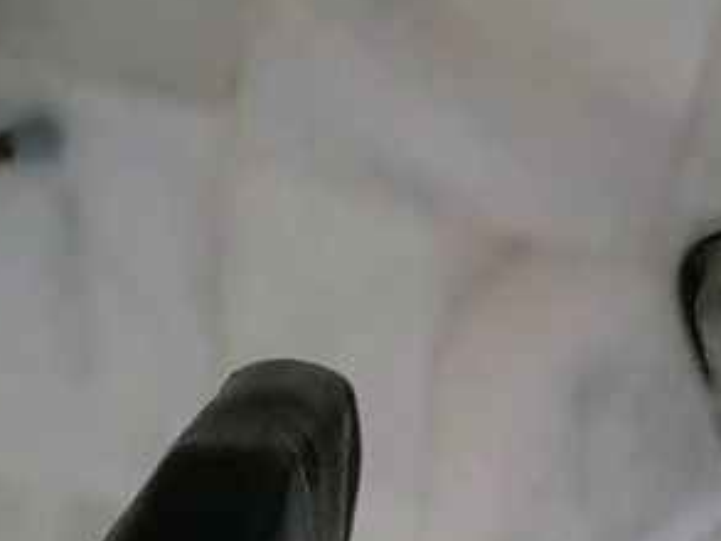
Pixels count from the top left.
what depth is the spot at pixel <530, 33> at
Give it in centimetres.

58.9 cm.

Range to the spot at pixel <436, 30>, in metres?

0.604 m.

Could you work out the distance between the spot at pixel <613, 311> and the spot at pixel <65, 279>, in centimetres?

36.4 cm.

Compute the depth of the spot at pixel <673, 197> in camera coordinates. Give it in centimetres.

58.3 cm.

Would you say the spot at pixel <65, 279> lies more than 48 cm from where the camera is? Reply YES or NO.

YES.

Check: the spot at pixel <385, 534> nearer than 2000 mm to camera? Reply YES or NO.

YES.

